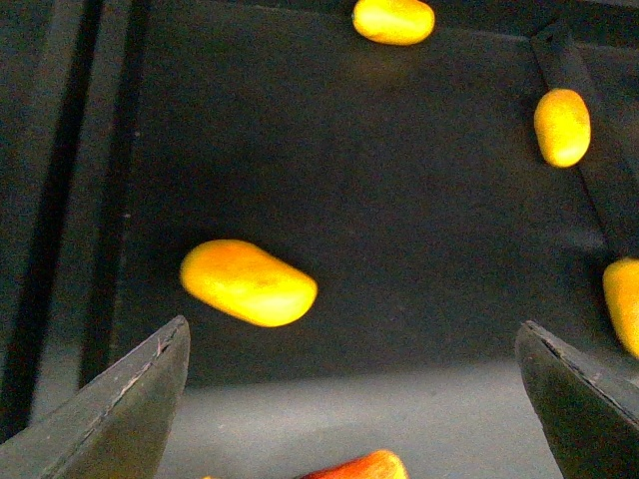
to reach the mango at column 248, row 281 do the jaws go right? (yes/no)
No

if the hand moves 5 in straight ahead, does it still fall short of the mango at column 248, row 281
(yes/no)
Yes

